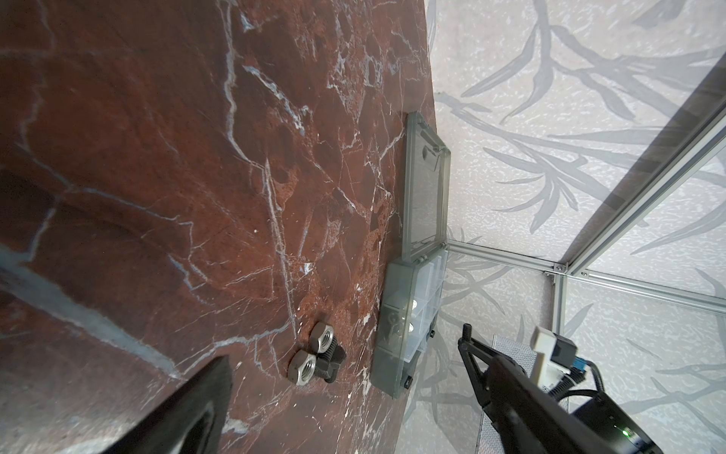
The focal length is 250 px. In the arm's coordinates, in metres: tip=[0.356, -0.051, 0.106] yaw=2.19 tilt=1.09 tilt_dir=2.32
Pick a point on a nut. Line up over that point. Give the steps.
Nut: pixel (301, 367)
Spot straight below the gripper: (199, 297)
Offset right in the image ~ 0.060 m
Offset up in the image ~ -0.100 m
Image right, in the arm's axes = (cos(yaw), sin(yaw)) = (cos(2.19), sin(2.19)) = (-0.580, 0.814)
Image up, in the arm's axes = (-sin(yaw), cos(yaw)) = (-0.814, -0.580)
Move = offset right * image right + offset up * image up = 0.060 * (-0.580, 0.814) + (-0.100) * (-0.814, -0.580) = (0.047, 0.107) m
Target = tip + move = (0.356, -0.051) + (0.047, 0.107) = (0.403, 0.056) m
Distance to move = sqrt(0.047**2 + 0.107**2) = 0.117 m
Lined up to begin with (within 0.02 m)? 0.117 >= 0.02, so no
